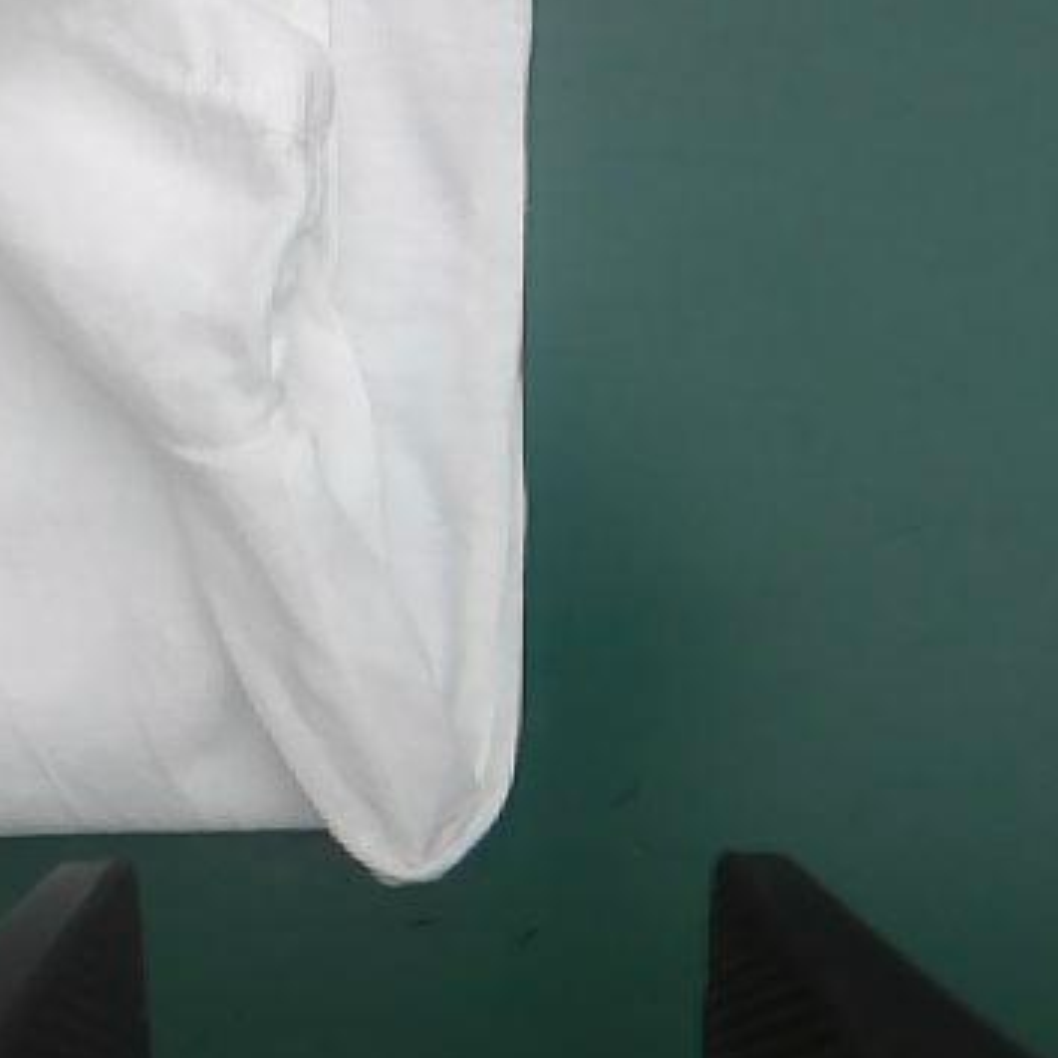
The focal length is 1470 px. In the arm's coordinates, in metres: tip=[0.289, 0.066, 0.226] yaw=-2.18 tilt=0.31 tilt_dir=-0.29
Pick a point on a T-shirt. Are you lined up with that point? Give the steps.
T-shirt: pixel (396, 784)
Going straight down, the gripper lands at: (476, 704)
Error right in the image: about -0.014 m
Error up in the image: about -0.015 m
Image right, in the arm's axes = (cos(yaw), sin(yaw)) = (cos(-2.18), sin(-2.18)) = (-0.572, -0.820)
Image up, in the arm's axes = (-sin(yaw), cos(yaw)) = (0.820, -0.572)
Move = error right * image right + error up * image up = -0.014 * (-0.572, -0.820) + (-0.015) * (0.820, -0.572) = (-0.004, 0.020) m
Target = tip + move = (0.289, 0.066) + (-0.004, 0.020) = (0.285, 0.086) m
Distance to move = sqrt((-0.004)^2 + 0.020^2) = 0.02040 m
Lined up (within 0.02 m)? 0.02040 >= 0.02, so no
